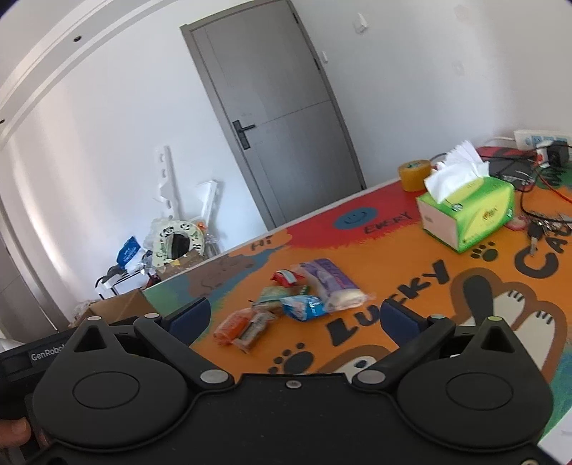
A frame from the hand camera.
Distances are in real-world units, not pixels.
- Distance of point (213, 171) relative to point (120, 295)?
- 1.65 m.
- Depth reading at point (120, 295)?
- 0.37 m.
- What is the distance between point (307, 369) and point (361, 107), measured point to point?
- 1.60 m.
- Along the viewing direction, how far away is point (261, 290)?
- 0.43 m.
